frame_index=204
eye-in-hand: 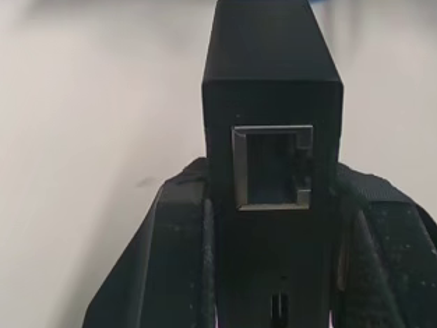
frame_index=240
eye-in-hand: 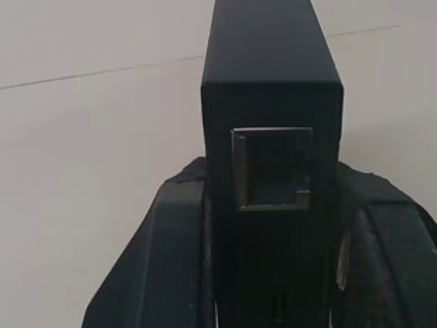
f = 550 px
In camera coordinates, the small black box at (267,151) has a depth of 80 mm.
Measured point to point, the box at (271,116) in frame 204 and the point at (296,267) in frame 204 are 24 mm apart.
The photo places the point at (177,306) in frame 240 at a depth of 62 mm.
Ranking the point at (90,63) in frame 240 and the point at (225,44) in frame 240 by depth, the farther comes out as the point at (90,63) in frame 240.
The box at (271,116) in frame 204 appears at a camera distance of 77 mm.
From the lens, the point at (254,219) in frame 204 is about 83 mm away.
